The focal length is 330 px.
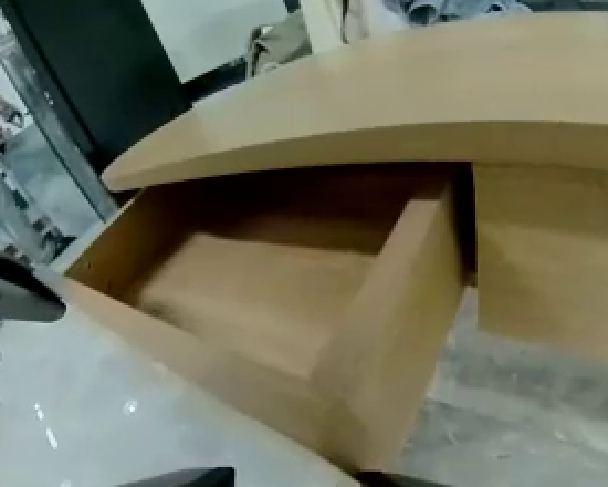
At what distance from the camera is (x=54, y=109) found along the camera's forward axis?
0.785 metres

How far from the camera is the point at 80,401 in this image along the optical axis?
708 millimetres

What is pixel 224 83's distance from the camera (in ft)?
5.031

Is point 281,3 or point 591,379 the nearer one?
point 591,379

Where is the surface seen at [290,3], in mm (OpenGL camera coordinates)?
(-44, 852, -1085)

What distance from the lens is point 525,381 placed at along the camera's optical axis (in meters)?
0.421

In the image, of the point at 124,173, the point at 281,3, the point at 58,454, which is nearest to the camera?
the point at 124,173

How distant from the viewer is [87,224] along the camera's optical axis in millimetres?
2053

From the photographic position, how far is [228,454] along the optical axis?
477 millimetres

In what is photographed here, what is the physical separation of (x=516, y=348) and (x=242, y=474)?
493 millimetres

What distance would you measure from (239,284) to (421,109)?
18.4 centimetres

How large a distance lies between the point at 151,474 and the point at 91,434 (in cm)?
24.0

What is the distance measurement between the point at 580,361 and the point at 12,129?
2.762 meters

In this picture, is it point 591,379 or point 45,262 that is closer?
point 591,379

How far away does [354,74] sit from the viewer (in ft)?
0.784

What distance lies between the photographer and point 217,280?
27.7 centimetres

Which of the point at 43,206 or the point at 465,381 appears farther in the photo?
the point at 43,206

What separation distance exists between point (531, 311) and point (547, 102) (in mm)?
103

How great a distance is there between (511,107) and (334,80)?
15.8 cm

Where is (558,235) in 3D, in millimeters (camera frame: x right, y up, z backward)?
(108, 7, -124)

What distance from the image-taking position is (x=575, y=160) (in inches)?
3.67

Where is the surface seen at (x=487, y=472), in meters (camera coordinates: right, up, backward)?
(0.249, -0.294, -0.342)

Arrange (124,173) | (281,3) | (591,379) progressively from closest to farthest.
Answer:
(124,173) → (591,379) → (281,3)
